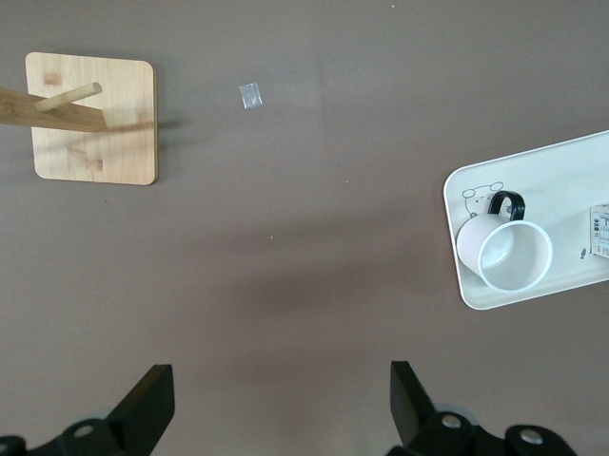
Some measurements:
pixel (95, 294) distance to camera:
54.0 cm
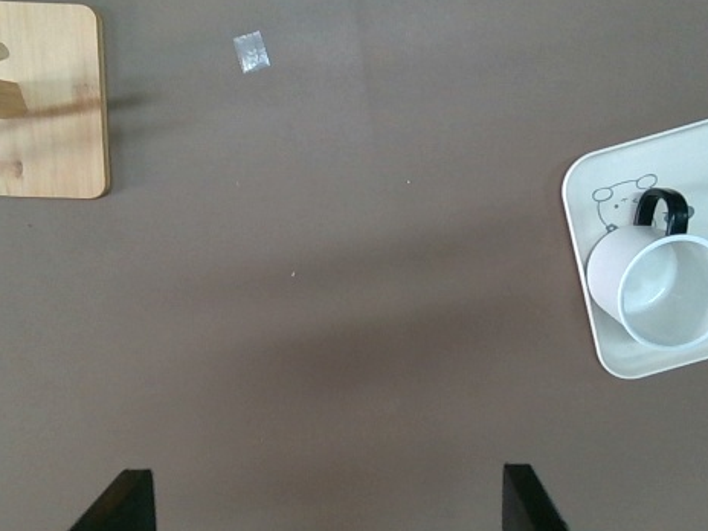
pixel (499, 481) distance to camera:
58.1 cm
